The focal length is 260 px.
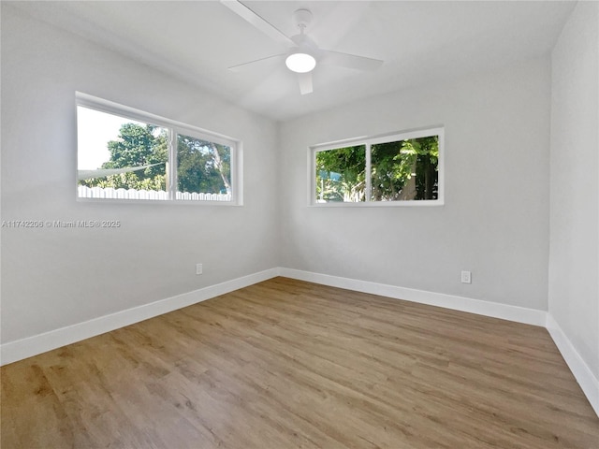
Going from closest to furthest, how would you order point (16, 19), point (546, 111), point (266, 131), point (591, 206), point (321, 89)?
point (591, 206)
point (16, 19)
point (546, 111)
point (321, 89)
point (266, 131)

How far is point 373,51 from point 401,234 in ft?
6.31

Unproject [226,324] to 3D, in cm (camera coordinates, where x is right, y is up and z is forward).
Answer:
(-69, -95, 247)

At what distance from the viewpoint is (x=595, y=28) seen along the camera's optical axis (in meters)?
1.52

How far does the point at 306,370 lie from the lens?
174cm

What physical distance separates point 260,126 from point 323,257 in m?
2.16

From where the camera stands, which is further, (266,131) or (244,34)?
(266,131)

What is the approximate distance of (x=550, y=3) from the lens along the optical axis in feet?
5.71

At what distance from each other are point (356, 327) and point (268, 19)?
263cm

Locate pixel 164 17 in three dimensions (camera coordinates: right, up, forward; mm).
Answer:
(-997, 1528, 1905)

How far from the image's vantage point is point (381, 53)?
7.57ft

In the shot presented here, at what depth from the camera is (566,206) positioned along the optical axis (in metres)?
1.92

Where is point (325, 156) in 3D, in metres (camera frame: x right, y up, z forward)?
(0.39, 1.02, 3.87)

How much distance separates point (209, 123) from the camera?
3.14 metres

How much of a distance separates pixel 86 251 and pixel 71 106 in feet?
3.90

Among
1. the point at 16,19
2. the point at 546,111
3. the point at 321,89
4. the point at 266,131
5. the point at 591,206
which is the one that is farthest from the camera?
the point at 266,131

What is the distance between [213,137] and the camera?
334cm

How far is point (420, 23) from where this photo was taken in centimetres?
194

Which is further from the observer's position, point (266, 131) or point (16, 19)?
point (266, 131)

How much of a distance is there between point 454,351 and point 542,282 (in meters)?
1.21

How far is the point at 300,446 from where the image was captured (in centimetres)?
117

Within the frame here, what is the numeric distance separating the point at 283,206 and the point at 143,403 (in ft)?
10.2

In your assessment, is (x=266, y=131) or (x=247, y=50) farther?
(x=266, y=131)
